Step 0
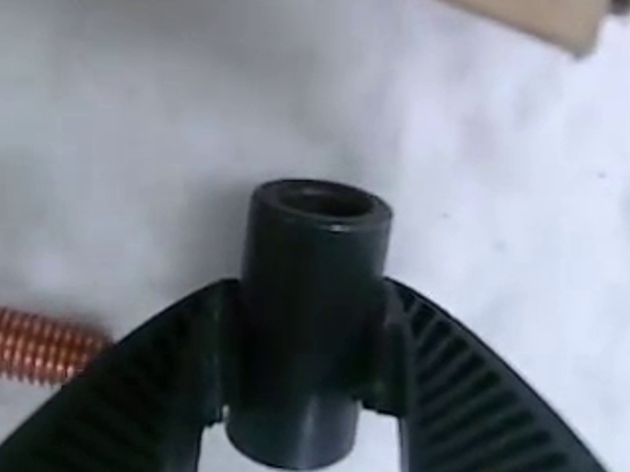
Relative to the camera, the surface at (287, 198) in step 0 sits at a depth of 11.7 cm.
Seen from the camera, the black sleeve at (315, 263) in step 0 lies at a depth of 11.1 cm.
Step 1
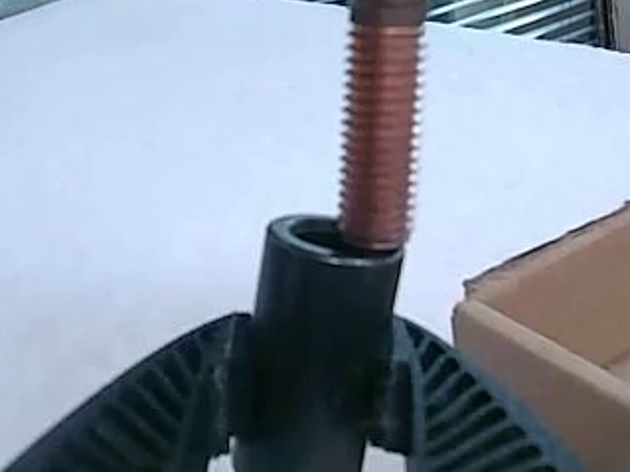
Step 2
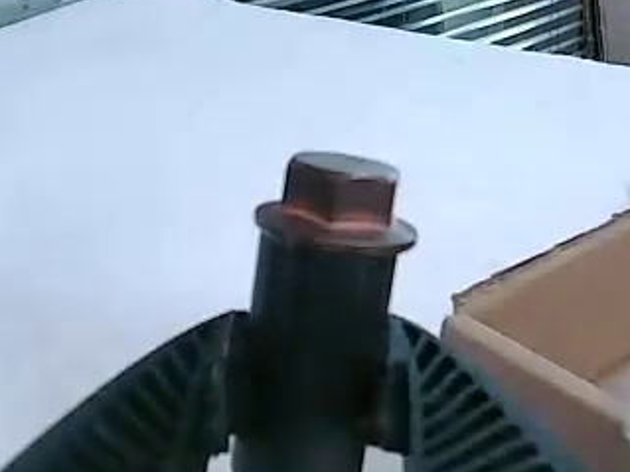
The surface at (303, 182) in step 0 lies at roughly 12.0 cm from the camera.
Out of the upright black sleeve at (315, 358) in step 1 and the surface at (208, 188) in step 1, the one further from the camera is the surface at (208, 188) in step 1.
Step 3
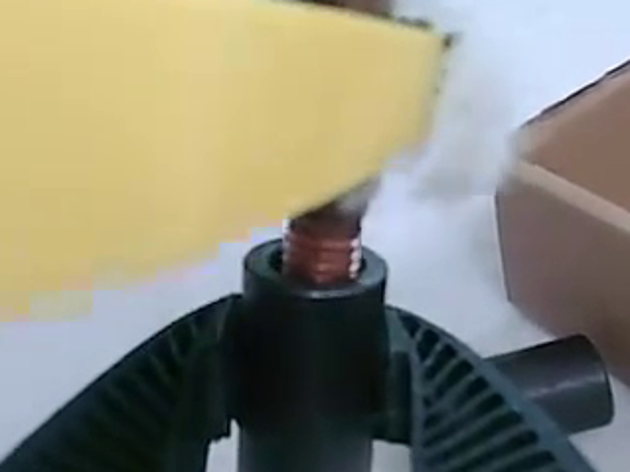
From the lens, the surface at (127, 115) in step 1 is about 43.4 cm away.
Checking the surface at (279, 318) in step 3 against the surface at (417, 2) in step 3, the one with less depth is the surface at (279, 318) in step 3.
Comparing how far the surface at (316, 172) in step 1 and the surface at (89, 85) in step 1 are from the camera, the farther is the surface at (89, 85) in step 1.
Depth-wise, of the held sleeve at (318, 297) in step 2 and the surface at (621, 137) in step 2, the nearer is the held sleeve at (318, 297) in step 2.
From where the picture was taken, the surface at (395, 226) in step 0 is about 12.4 cm away.
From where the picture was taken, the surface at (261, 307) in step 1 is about 11.6 cm away.
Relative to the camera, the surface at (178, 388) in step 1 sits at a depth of 10.8 cm.
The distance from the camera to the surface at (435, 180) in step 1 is 34.6 cm.
